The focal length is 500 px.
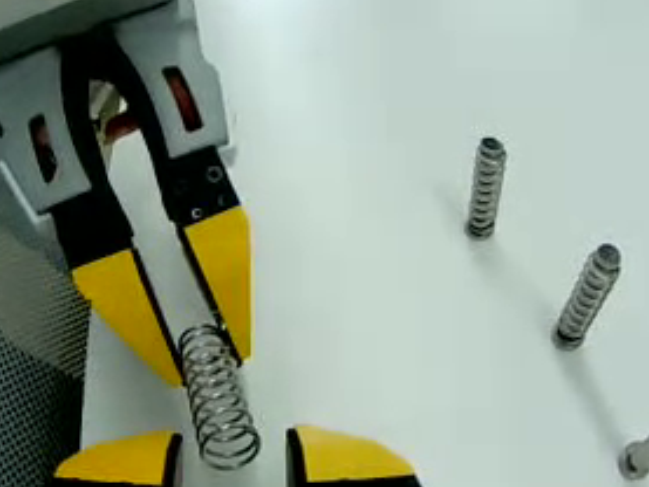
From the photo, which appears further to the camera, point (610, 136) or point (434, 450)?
point (610, 136)

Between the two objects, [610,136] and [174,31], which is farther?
[610,136]

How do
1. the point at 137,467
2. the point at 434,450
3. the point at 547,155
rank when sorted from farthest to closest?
the point at 547,155 → the point at 434,450 → the point at 137,467

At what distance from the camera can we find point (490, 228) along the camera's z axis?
0.855 ft

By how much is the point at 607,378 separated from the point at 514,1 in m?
0.44

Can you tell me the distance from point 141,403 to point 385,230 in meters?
0.16

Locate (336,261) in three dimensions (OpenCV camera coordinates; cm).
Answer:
(0.6, 1.0, 26.6)

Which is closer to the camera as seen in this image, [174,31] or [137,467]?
[137,467]

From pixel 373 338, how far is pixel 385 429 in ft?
0.15

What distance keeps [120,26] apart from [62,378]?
0.21 metres

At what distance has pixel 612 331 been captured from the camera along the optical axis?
21.5cm

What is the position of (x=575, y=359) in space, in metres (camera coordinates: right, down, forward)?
(0.121, 0.056, 0.209)

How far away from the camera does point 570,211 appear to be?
0.27m

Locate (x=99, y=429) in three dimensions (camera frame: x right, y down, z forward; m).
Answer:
(-0.102, 0.091, 0.203)

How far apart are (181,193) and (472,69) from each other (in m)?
0.32

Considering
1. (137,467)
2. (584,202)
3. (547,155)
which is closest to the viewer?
(137,467)

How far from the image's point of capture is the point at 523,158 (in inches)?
12.01

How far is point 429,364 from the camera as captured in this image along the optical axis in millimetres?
219

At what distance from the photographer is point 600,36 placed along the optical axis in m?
0.41

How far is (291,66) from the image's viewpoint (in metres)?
0.42

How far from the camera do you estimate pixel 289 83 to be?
39.8cm

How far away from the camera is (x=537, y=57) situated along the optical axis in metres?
0.39
